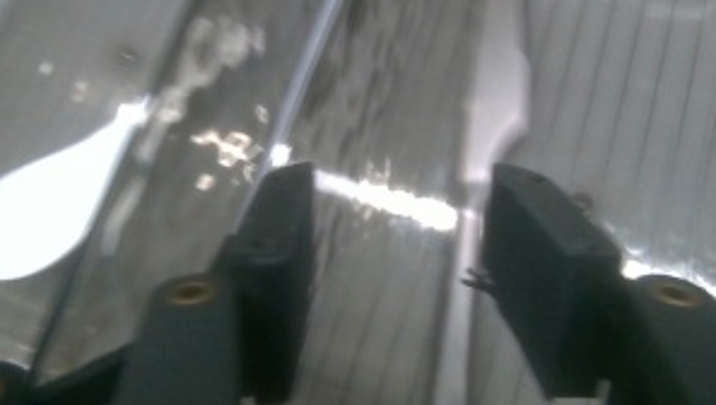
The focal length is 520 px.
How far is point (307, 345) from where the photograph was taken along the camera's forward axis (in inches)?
7.11

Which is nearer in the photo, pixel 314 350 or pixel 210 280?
pixel 210 280

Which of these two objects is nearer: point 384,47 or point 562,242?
point 562,242

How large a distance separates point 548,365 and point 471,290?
3.81 inches

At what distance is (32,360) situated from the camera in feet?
0.378

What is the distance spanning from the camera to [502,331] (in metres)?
0.172

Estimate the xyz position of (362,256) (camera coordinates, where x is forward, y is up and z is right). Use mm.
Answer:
(185, -19, 2)

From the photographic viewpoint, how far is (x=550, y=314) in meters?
0.079

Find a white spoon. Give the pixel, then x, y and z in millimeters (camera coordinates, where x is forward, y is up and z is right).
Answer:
(25,210), at (189, -3, -122)

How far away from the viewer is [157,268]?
0.150 meters

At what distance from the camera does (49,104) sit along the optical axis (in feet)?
0.721

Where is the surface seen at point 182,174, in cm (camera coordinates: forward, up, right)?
(14.7, 0.8, -5.0)

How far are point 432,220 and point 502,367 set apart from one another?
0.052m

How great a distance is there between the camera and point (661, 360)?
2.32 inches

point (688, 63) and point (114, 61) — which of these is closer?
point (688, 63)

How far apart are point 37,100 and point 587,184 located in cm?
22.5

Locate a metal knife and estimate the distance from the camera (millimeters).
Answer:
(483, 121), 191 millimeters

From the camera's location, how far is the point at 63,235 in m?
0.187

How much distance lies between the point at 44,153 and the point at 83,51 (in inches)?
1.87
